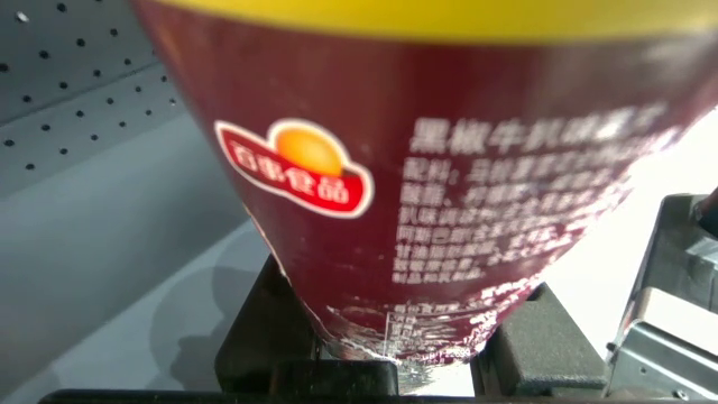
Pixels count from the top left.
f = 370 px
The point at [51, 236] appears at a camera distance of 24.8 cm.
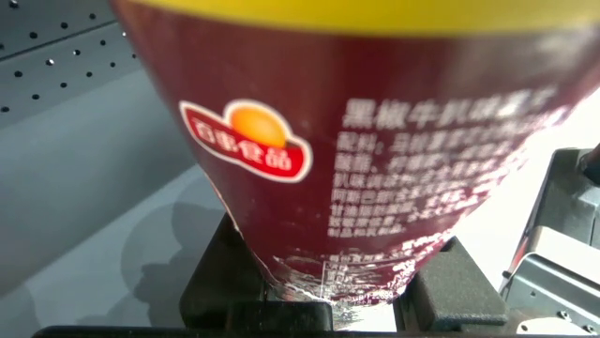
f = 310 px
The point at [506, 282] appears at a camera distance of 35.8 cm.
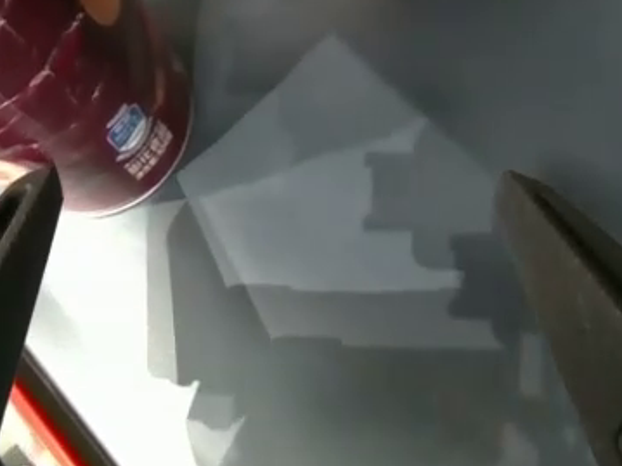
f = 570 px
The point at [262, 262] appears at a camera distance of 18.3 cm.
